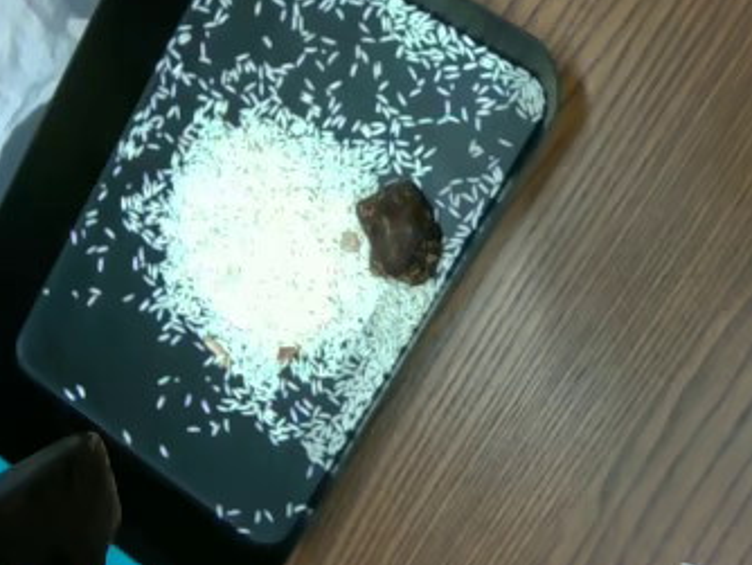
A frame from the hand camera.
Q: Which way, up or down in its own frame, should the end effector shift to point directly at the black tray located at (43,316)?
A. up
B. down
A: B.
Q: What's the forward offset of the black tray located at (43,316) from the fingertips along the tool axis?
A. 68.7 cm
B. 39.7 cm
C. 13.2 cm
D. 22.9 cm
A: D.
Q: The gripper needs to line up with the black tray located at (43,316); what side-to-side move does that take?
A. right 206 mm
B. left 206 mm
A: B.
